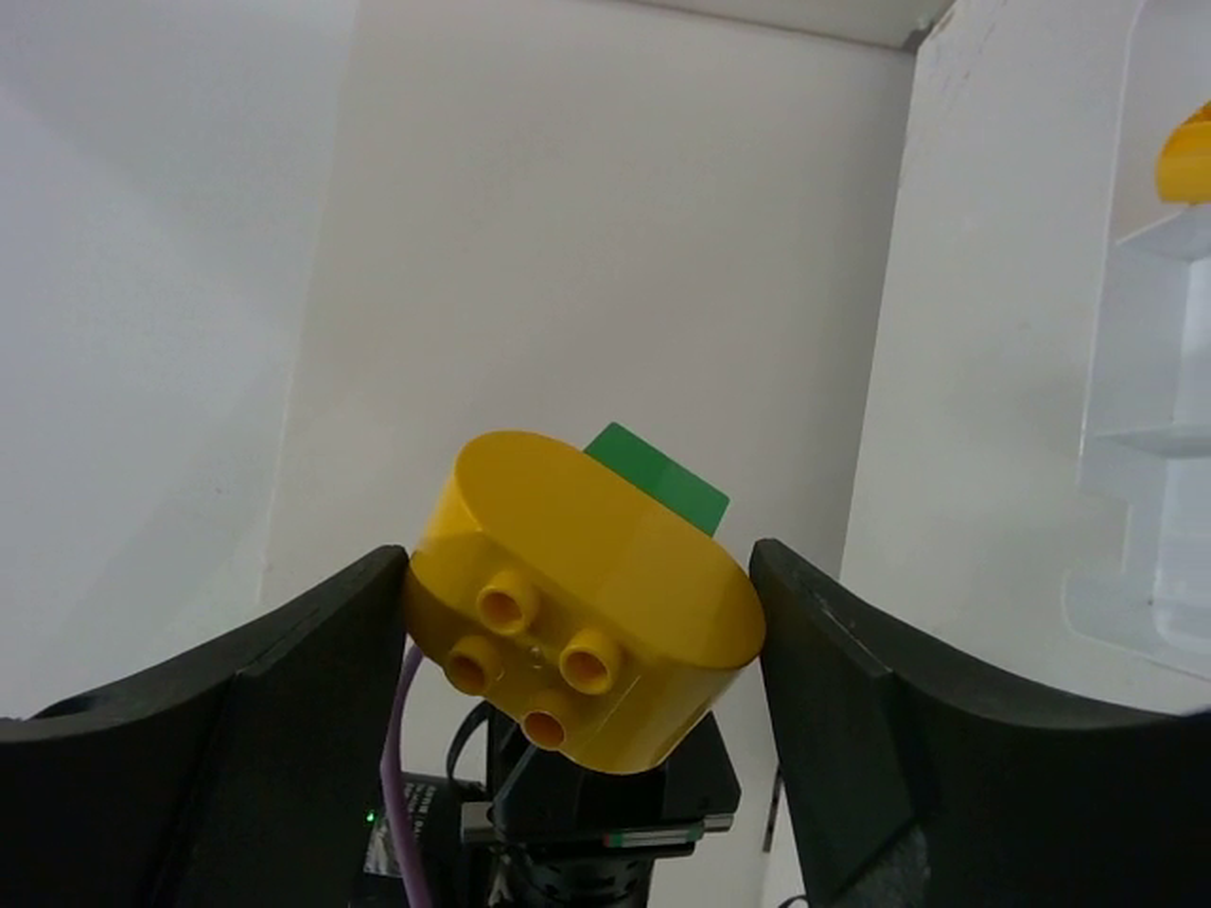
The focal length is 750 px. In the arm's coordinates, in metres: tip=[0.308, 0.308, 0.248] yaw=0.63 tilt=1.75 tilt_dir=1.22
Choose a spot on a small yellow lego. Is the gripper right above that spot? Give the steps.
Small yellow lego: pixel (574, 596)
Spot straight below the gripper: right of the image
Offset right in the image ≈ -0.006 m
Offset up in the image ≈ -0.033 m
Image right, in the arm's axes = (cos(yaw), sin(yaw)) = (cos(0.63), sin(0.63)) = (0.808, 0.589)
Image up, in the arm's axes = (-sin(yaw), cos(yaw)) = (-0.589, 0.808)
Move = offset right * image right + offset up * image up = -0.006 * (0.808, 0.589) + (-0.033) * (-0.589, 0.808) = (0.015, -0.030) m
New position = tip + move = (0.308, 0.308) + (0.015, -0.030) = (0.323, 0.278) m
Length of the move = sqrt(0.015^2 + (-0.030)^2) = 0.034 m
Lined up (within 0.02 m)? 0.034 >= 0.02, so no
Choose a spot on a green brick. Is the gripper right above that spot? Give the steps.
Green brick: pixel (708, 509)
Spot straight below the gripper: right of the image
Offset right in the image ≈ 0.015 m, ignoring height (the point only appears left of the landing spot because of the viewpoint)
Offset up in the image ≈ 0.010 m
Image right, in the arm's axes = (cos(yaw), sin(yaw)) = (cos(0.63), sin(0.63)) = (0.808, 0.589)
Image up, in the arm's axes = (-sin(yaw), cos(yaw)) = (-0.589, 0.808)
Move = offset right * image right + offset up * image up = 0.015 * (0.808, 0.589) + 0.010 * (-0.589, 0.808) = (0.006, 0.017) m
New position = tip + move = (0.308, 0.308) + (0.006, 0.017) = (0.314, 0.325) m
Length of the move = sqrt(0.006^2 + 0.017^2) = 0.018 m
Lined up (within 0.02 m)? 0.018 < 0.02, so yes
